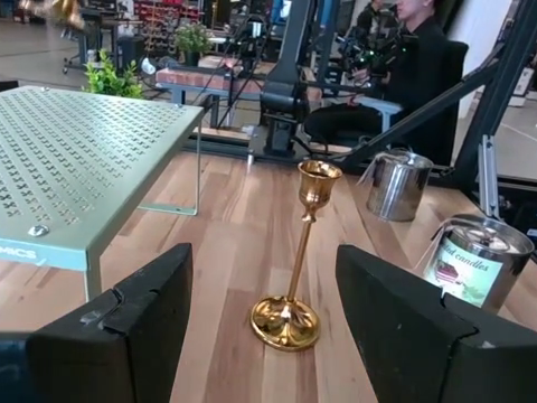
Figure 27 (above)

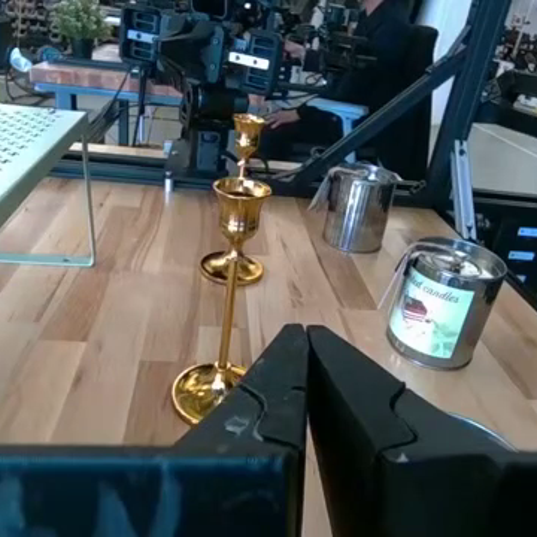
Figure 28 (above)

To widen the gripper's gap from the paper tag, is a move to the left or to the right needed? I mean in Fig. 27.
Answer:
left
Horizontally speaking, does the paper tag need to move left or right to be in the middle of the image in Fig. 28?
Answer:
left
